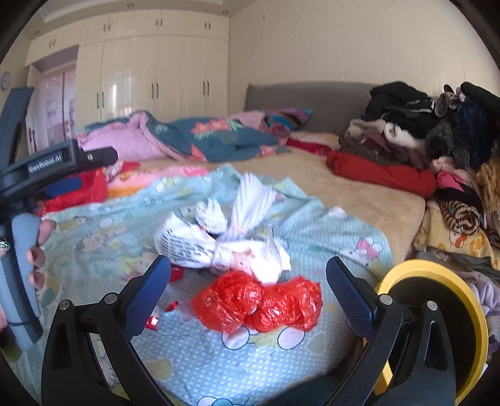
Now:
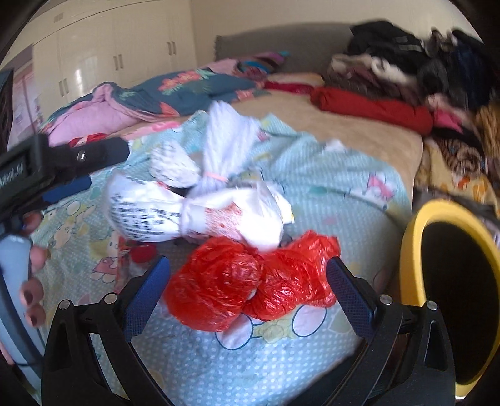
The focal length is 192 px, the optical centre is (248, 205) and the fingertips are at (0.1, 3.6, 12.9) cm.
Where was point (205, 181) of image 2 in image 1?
[231, 231]
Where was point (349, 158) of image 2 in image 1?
[346, 223]
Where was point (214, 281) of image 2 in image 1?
[231, 297]
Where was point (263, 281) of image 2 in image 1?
[262, 301]
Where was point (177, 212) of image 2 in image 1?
[212, 250]
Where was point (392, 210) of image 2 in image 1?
[373, 267]
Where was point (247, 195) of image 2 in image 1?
[259, 246]
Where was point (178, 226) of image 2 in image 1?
[210, 259]
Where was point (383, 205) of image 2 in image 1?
[365, 263]
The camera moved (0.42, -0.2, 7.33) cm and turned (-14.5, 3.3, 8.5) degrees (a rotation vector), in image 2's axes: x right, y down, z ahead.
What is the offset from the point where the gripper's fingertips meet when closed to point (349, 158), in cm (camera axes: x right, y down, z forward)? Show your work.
Match in image 1: (346, 223)
Lens distortion: too large to triangulate
Depth ≈ 28.5 cm
Right of the camera ≈ 17.1 cm
Down from the camera ≈ -7.9 cm
From the fingertips = (right, down, depth) - fingertips = (17.1, -7.9, 28.5) - (0.1, 3.6, 12.9) = (17.0, -11.5, 15.6) cm
Between the fingers? no
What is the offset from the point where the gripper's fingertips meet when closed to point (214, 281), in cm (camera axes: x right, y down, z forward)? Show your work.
Match in image 1: (231, 297)
Lens distortion: too large to triangulate
Depth ≈ 10.9 cm
Right of the camera ≈ -2.1 cm
Down from the camera ≈ 4.7 cm
From the fingertips = (right, down, depth) - fingertips = (-2.1, 4.7, 10.9) - (0.1, 3.6, 12.9) = (-2.2, 1.1, -2.0) cm
Between the fingers? maybe
